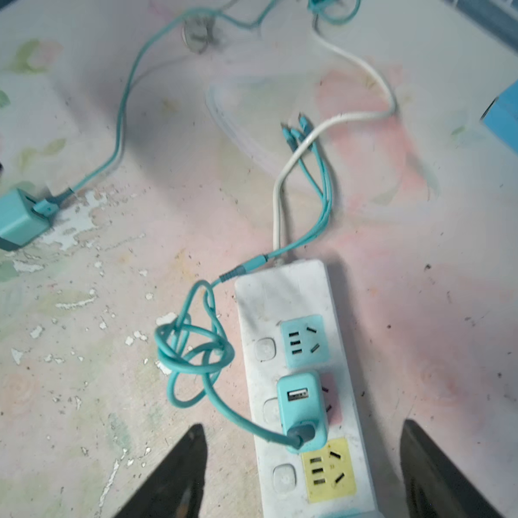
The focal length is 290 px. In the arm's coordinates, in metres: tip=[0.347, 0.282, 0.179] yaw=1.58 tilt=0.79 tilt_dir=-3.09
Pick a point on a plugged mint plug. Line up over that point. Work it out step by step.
Plugged mint plug: pixel (302, 410)
Where the gripper would land: (303, 407)
Error right in the image: about -0.001 m
Error up in the image: about -0.001 m
Image right, in the arm's axes = (cos(yaw), sin(yaw)) = (cos(1.58), sin(1.58)) = (-0.009, 1.000)
Image up, in the arm's axes = (-sin(yaw), cos(yaw)) = (-1.000, -0.009)
Move = error right * image right + error up * image up = -0.001 * (-0.009, 1.000) + (-0.001) * (-1.000, -0.009) = (0.001, -0.001) m
Goal = tip + move = (0.347, 0.282) + (0.001, -0.001) = (0.348, 0.281) m
Distance to move = sqrt(0.001^2 + (-0.001)^2) = 0.001 m
Lined up before moving (within 0.02 m)? 0.001 < 0.02, so yes
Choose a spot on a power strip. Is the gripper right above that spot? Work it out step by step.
Power strip: pixel (267, 296)
Where the gripper would land: (303, 407)
Error right in the image: about -0.030 m
Error up in the image: about 0.074 m
Image right, in the arm's axes = (cos(yaw), sin(yaw)) = (cos(1.58), sin(1.58)) = (-0.009, 1.000)
Image up, in the arm's axes = (-sin(yaw), cos(yaw)) = (-1.000, -0.009)
Move = error right * image right + error up * image up = -0.030 * (-0.009, 1.000) + 0.074 * (-1.000, -0.009) = (-0.074, -0.031) m
Goal = tip + move = (0.347, 0.282) + (-0.074, -0.031) = (0.273, 0.251) m
Distance to move = sqrt((-0.074)^2 + (-0.031)^2) = 0.080 m
Lined up (within 0.02 m)? 0.080 >= 0.02, so no
